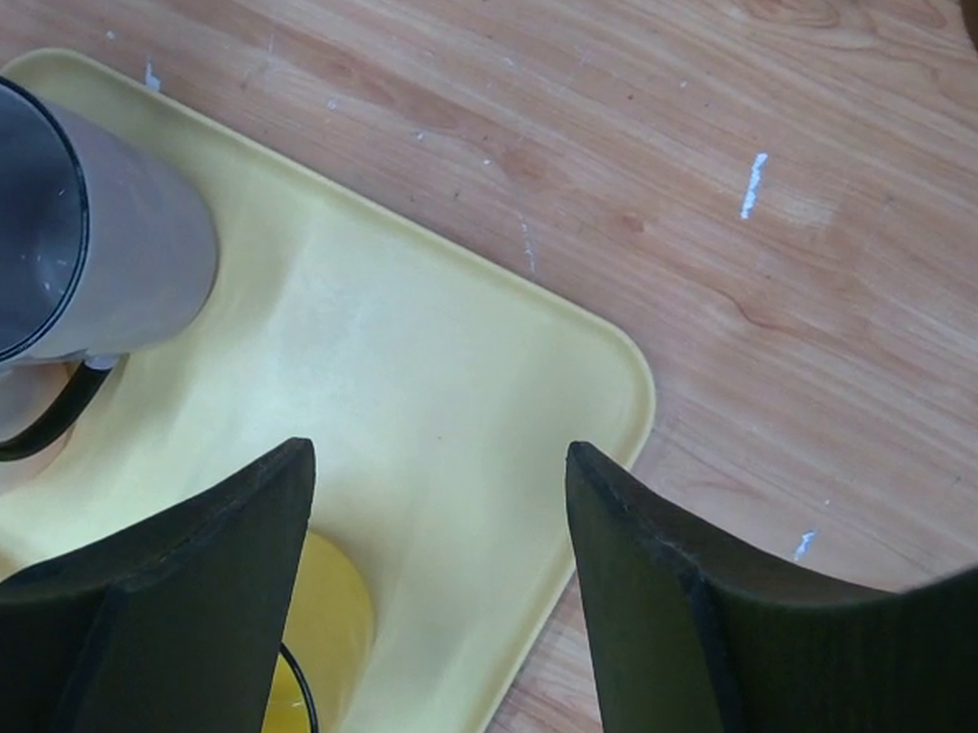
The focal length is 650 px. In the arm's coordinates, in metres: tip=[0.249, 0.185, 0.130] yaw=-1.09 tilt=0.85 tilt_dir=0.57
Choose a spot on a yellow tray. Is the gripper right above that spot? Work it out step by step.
Yellow tray: at (442, 381)
Spot straight below the gripper: (477, 415)
Offset right in the image ≈ -0.014 m
Offset up in the image ≈ 0.014 m
Image right, in the arm's axes = (cos(yaw), sin(yaw)) = (cos(-1.09), sin(-1.09)) = (0.462, -0.887)
Image up, in the arm's axes = (-sin(yaw), cos(yaw)) = (0.887, 0.462)
Move = offset right × image right + offset up × image up = -0.014 × (0.462, -0.887) + 0.014 × (0.887, 0.462) = (0.006, 0.019) m
New position = tip + move = (0.249, 0.185) + (0.006, 0.019) = (0.255, 0.204) m
Length of the move = √(0.006² + 0.019²) = 0.01992 m
Lined up (within 0.02 m)? 0.01992 < 0.02, so yes
